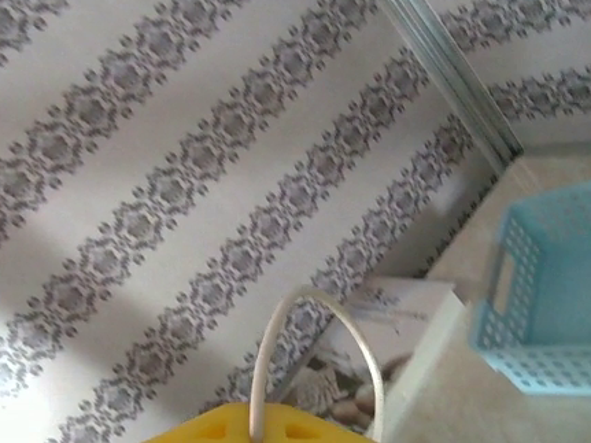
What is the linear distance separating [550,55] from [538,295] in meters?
0.314

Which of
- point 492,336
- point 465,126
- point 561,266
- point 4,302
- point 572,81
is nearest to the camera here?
point 492,336

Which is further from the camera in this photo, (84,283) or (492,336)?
(84,283)

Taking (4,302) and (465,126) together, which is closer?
(4,302)

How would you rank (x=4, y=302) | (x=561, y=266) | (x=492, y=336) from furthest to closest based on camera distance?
(x=561, y=266)
(x=4, y=302)
(x=492, y=336)

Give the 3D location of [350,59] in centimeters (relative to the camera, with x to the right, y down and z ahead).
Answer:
(7.6, -22.8, 77.1)

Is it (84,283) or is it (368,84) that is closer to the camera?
(84,283)

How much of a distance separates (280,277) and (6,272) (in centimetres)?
35.1

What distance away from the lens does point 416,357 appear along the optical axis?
0.630 meters

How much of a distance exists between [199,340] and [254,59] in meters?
0.377

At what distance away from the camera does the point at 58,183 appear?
607 mm

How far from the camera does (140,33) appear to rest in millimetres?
635

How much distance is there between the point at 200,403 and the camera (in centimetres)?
71.4

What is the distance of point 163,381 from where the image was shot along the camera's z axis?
688mm

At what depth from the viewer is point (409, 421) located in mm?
616

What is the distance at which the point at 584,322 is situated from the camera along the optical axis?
0.561 meters

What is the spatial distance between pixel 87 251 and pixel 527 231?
0.515 m

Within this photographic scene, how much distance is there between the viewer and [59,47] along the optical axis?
1.951ft

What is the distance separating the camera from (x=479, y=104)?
33.44 inches

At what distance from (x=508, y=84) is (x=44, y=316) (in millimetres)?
700

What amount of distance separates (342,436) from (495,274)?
0.542 meters

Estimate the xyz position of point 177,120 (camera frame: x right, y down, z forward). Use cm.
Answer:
(-14.8, -12.7, 66.6)

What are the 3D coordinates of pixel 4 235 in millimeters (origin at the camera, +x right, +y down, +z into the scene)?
(-331, 15, 586)
